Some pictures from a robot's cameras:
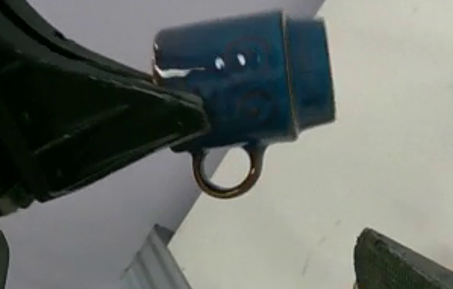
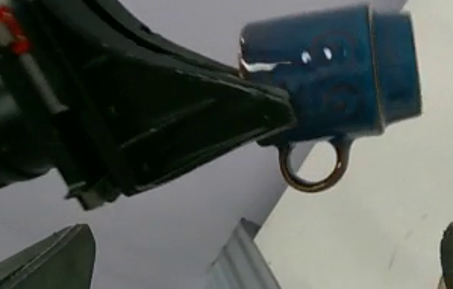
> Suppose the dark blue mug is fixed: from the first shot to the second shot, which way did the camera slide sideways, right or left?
left
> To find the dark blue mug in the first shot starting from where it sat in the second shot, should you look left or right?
left
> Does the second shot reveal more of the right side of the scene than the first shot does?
no
